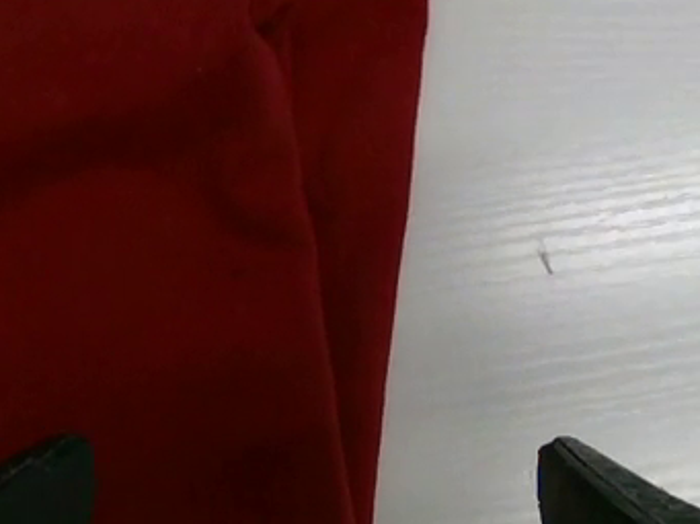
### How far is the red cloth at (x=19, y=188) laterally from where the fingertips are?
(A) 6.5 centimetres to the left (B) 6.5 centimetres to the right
(A)

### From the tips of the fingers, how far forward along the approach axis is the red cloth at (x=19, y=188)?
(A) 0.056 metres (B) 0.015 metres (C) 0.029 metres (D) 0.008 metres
(A)

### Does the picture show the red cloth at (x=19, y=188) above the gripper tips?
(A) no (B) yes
(B)

